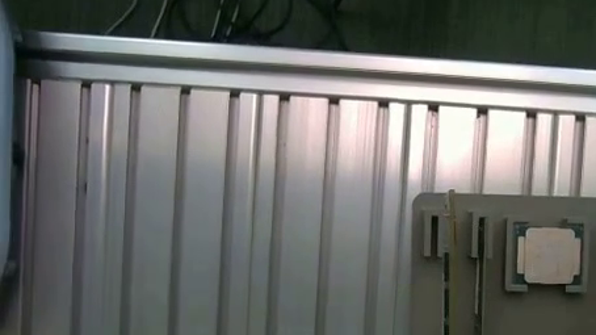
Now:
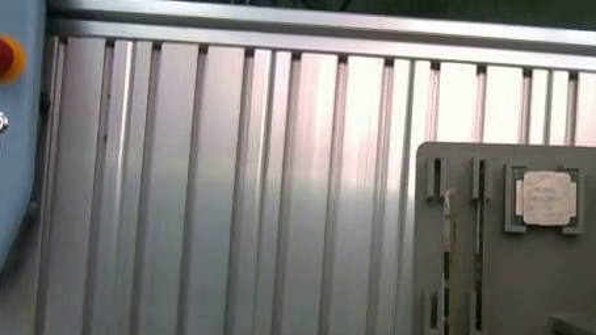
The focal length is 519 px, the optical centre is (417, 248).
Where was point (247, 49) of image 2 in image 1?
[232, 91]
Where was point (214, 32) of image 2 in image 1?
[197, 72]
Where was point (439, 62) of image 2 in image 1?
[437, 104]
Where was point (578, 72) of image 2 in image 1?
[585, 115]
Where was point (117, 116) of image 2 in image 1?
[97, 163]
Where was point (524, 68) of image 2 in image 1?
[528, 111]
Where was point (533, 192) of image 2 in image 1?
[535, 250]
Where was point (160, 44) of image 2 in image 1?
[140, 86]
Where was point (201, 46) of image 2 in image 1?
[183, 88]
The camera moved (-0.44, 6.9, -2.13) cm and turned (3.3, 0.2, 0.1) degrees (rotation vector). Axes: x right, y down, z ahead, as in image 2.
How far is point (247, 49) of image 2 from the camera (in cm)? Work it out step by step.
In image 1: (232, 91)
Lens distortion: small
Without the rotation = (232, 91) rotated by (-3.3, -0.2, -0.1) degrees = (233, 123)
Disparity in y = 123 - 49 = 74 px
Pixels from centre = 123 - 248 = -125 px
Depth = (focal length * move down - pixels from centre * move ahead) / disparity = (519 * 6.9 - (-125) * (-2.13)) / 74 = (3581.1 - 266.25) / 74 = 3314.85 / 74 = 44.8 cm
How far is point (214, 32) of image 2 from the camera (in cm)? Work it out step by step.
In image 1: (197, 72)
Lens distortion: small
Without the rotation = (197, 72) rotated by (-3.3, -0.2, -0.1) degrees = (198, 105)
Disparity in y = 105 - 32 = 73 px
Pixels from centre = 105 - 248 = -143 px
Depth = (focal length * move down - pixels from centre * move ahead) / disparity = (519 * 6.9 - (-143) * (-2.13)) / 73 = (3581.1 - 304.59) / 73 = 3276.51 / 73 = 44.9 cm
